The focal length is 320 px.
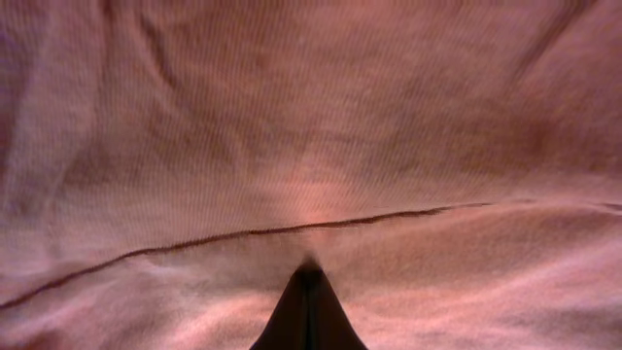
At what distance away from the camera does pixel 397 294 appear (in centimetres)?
9.4

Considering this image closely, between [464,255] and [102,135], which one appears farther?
[464,255]

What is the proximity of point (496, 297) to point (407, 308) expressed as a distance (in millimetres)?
28

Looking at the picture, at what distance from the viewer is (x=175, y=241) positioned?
0.079m

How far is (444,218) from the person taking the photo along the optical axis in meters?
0.081

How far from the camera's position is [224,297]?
0.302 feet

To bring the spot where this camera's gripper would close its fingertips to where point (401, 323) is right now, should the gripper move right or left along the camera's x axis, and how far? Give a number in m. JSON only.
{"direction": "right", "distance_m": 0.031}

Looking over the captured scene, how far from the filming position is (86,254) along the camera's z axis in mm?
76

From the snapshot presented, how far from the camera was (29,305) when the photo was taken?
0.271ft

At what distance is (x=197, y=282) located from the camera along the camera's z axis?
3.48 inches

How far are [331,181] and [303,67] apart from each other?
0.080ft

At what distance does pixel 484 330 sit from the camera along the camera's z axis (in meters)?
0.105

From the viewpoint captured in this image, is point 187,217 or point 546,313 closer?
point 187,217

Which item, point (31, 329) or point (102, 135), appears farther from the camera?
point (31, 329)

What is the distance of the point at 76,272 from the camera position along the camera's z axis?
3.18 inches

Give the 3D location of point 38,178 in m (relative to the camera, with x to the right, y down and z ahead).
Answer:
(-0.056, 0.001, 0.064)

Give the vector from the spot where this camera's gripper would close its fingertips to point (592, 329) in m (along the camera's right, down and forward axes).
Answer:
(0.094, 0.017, 0.009)

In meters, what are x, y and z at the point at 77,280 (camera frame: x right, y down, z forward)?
(-0.062, 0.028, 0.082)

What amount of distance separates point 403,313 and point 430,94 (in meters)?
0.071

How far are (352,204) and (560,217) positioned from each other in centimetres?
5.7

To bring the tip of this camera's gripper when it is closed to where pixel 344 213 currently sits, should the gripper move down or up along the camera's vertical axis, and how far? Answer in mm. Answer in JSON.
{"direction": "up", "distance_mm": 25}

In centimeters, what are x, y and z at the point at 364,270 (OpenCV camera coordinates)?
(1.5, 2.7, 8.9)

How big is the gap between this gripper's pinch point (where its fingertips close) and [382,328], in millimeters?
31

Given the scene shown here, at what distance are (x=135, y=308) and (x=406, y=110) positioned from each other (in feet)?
0.303

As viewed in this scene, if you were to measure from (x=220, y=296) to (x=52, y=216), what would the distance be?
4.6cm
